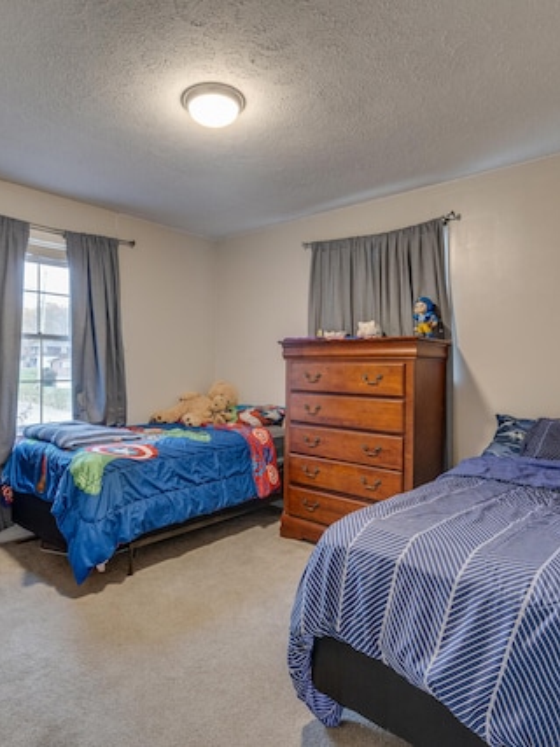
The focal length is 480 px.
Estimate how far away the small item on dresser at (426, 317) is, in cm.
321.9
